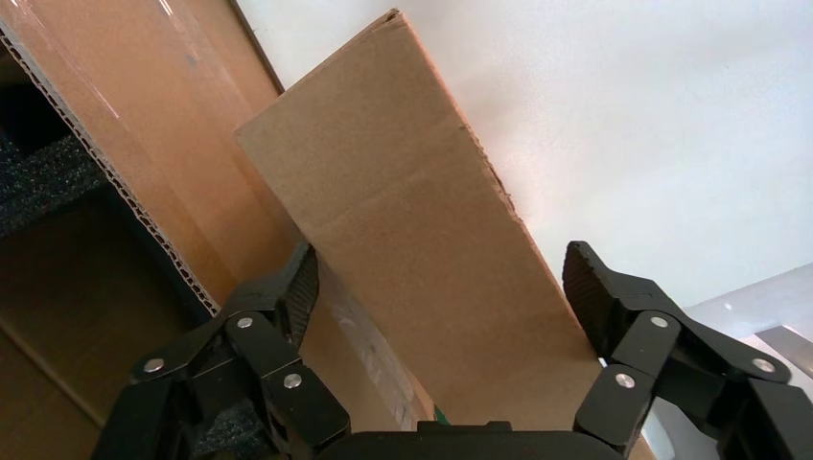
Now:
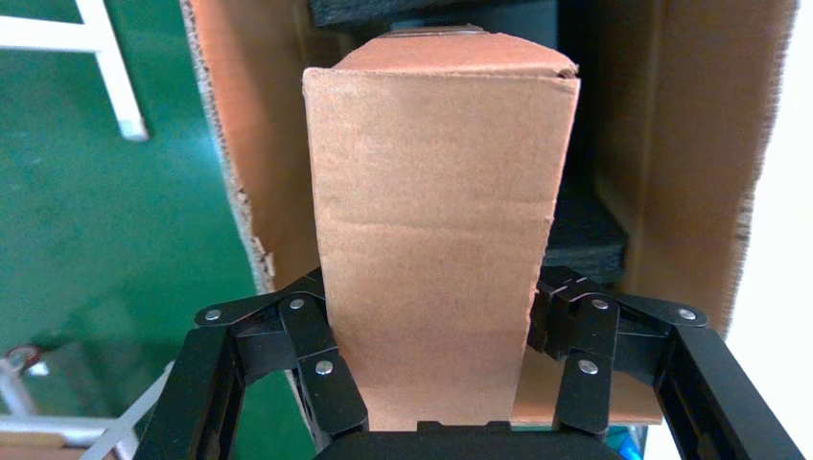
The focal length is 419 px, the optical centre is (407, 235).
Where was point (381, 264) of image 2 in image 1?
moved
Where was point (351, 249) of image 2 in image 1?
moved
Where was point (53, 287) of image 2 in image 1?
out of view
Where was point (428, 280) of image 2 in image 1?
moved
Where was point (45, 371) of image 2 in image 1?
out of view
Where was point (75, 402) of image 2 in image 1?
out of view
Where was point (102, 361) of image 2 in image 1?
out of view
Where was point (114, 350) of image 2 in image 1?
out of view
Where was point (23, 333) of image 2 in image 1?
out of view
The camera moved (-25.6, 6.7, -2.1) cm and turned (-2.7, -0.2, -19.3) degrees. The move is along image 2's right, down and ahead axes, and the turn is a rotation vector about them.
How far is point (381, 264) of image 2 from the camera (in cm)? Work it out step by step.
Same point in image 1: it moved, so can't triangulate
Depth: about 10.8 cm
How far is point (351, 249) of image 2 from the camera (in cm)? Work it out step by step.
Same point in image 1: it moved, so can't triangulate
Depth: about 10.6 cm
